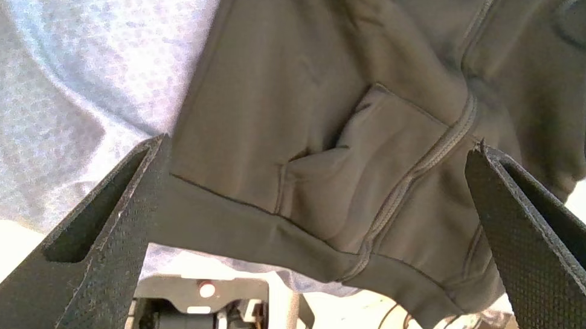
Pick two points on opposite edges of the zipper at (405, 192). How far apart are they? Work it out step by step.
Real size ≈ 22.6 cm
Edge pixels: (338, 280), (476, 100)
Size in pixels = √((476 - 338)² + (280 - 100)²) = 227 px
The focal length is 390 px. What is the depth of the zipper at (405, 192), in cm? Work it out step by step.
Depth = focal length · real size / size in pixels = 390 · 22.6 / 227 = 38.8 cm
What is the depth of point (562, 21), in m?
0.382
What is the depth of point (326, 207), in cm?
35.6
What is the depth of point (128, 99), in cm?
29.0
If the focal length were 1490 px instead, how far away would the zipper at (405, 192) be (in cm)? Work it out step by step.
Depth = focal length · real size / size in pixels = 1490 · 22.6 / 227 = 148.3 cm
